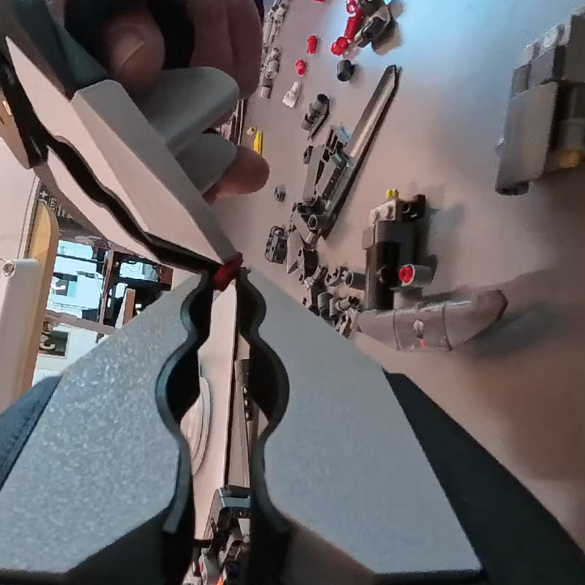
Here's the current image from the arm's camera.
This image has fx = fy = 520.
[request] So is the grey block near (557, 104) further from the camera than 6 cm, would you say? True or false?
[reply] true
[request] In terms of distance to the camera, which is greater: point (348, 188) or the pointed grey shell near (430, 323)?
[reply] point (348, 188)
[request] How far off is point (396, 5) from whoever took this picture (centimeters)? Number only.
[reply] 26.0
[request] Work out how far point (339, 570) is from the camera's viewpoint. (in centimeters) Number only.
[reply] 6.4
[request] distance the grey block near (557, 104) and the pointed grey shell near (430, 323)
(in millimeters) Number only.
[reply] 64
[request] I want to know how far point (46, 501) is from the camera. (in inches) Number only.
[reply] 2.6
